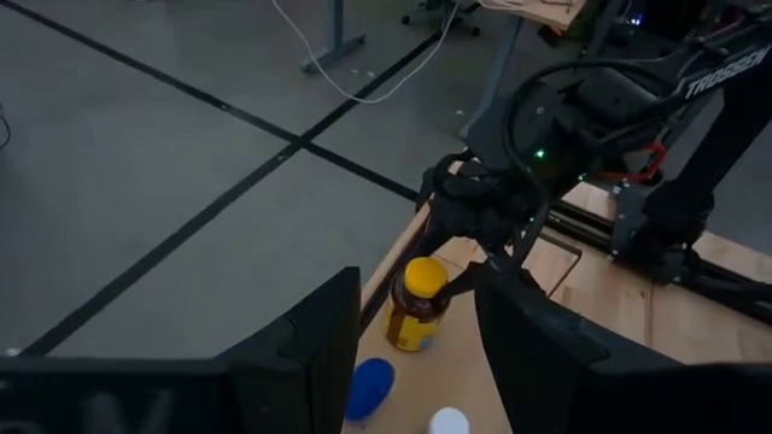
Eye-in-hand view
From the fingertips, the distance to the white bottle comes to 34.1 cm.
For the tool tip to get to the blue cap, move it 2.5 cm to the left, 22.8 cm down and 22.5 cm forward.
